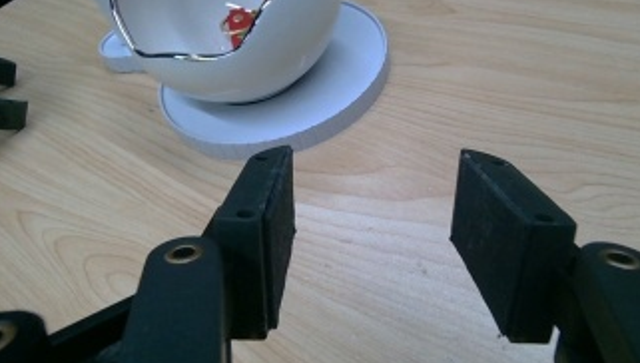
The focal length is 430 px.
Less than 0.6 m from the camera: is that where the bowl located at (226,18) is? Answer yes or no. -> yes
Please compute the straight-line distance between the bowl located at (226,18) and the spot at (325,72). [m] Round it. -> 0.09
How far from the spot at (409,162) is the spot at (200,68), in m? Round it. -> 0.13
